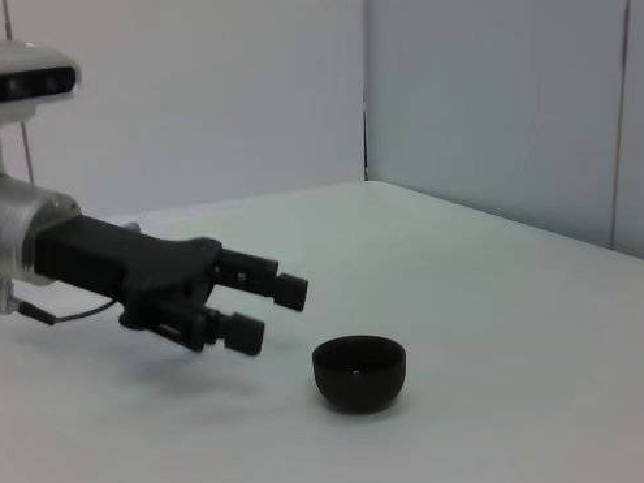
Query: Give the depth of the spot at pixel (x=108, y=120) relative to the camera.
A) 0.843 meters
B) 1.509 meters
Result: A
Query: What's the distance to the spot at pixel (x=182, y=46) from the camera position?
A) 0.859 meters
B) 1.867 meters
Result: A
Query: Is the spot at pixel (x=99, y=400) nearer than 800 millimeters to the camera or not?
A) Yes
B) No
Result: A
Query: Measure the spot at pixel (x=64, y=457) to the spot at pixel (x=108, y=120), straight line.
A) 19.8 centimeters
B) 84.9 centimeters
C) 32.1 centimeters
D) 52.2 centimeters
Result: D
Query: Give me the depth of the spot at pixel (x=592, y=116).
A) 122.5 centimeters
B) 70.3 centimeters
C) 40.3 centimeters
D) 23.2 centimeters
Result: B
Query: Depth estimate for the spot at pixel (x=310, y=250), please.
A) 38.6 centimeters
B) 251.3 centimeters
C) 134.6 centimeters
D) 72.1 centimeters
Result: D
